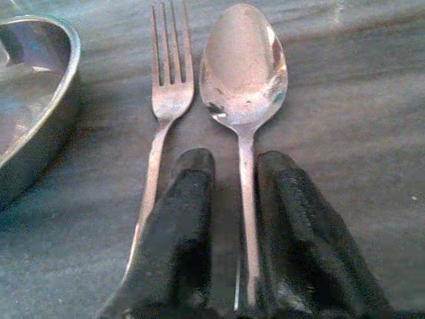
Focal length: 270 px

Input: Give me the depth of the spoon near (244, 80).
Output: 128 mm
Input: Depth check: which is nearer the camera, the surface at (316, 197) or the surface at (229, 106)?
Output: the surface at (316, 197)
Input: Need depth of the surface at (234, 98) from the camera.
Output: 125 mm
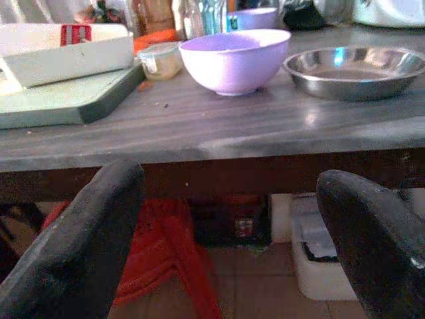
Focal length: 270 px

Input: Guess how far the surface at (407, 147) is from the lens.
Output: 234 mm
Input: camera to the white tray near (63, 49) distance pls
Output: 418 mm
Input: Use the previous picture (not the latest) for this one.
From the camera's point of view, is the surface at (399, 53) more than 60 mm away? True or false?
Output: true
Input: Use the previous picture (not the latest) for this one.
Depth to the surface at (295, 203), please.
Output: 69 mm
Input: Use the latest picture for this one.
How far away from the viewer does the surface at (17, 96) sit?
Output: 392 mm
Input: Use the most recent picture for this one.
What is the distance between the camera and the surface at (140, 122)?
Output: 310 mm
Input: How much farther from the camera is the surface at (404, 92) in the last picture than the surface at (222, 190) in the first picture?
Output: 190 mm
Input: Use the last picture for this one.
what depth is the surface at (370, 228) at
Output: 70 mm
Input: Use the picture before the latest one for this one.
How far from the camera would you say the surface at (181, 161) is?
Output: 96 mm
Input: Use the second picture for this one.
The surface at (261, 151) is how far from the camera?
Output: 249 mm
